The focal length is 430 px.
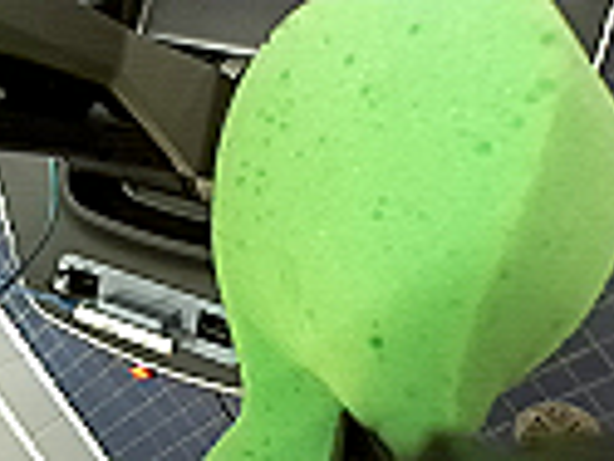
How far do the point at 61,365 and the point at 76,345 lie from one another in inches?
3.04

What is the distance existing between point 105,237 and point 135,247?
3.4 cm

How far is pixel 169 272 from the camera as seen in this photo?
1.348 ft

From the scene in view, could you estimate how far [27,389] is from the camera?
0.94 meters

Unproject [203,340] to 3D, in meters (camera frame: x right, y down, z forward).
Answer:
(-0.098, 0.105, 0.405)

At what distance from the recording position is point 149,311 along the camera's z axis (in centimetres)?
41.8

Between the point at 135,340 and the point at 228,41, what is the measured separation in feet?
0.98

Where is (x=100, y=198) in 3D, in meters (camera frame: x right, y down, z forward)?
(-0.205, -0.032, 0.427)

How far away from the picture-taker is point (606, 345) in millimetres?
624

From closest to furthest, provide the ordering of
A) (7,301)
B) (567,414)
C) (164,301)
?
(164,301)
(567,414)
(7,301)

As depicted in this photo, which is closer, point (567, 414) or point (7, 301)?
point (567, 414)

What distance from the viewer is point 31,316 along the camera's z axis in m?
0.92

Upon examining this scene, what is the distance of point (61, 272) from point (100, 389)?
0.61 metres

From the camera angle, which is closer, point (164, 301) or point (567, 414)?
point (164, 301)

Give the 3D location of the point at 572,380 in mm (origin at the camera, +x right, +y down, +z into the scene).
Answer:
(404, 228, 647)

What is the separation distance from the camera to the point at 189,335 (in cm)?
40.8

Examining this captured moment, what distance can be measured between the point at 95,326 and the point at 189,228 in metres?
0.14

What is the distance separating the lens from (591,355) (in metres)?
0.63

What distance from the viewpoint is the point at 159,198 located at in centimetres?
45.0

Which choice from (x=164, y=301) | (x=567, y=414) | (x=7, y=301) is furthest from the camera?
(x=7, y=301)

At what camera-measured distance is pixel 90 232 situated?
1.405 ft

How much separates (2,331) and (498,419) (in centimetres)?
102.1
